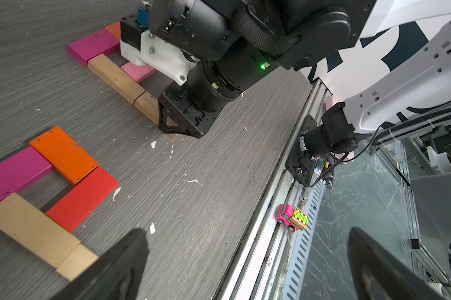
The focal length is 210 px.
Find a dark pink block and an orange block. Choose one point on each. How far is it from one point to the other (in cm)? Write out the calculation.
Dark pink block: at (98, 43), depth: about 30.3 cm
Orange block: at (71, 161), depth: about 23.0 cm
Offset across the image: about 15.0 cm
Depth offset = 30.3 - 23.0 = 7.3 cm
Straight-line distance = sqrt(offset across the image^2 + depth offset^2) = sqrt(15.0^2 + 7.3^2) = 16.7 cm
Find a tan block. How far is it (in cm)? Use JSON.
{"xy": [22, 221], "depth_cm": 19.0}
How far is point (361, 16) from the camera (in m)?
0.158
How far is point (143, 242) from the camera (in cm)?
9.5
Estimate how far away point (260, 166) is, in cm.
41.3
